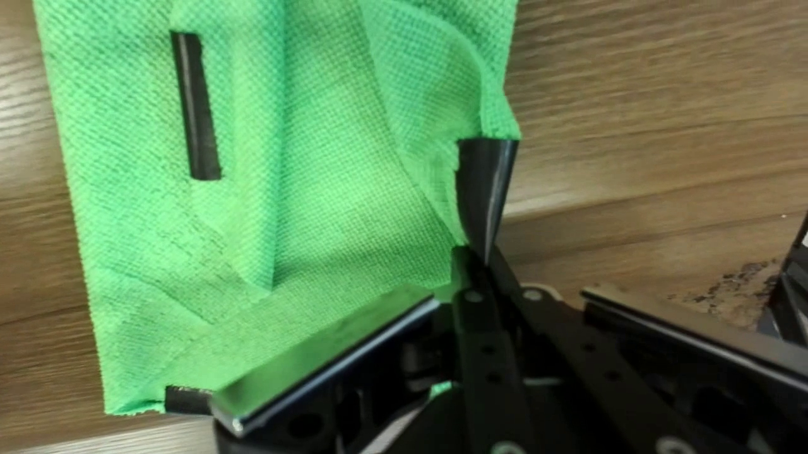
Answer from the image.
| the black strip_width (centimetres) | 1.4 |
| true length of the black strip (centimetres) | 3.4 |
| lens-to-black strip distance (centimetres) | 13.7 |
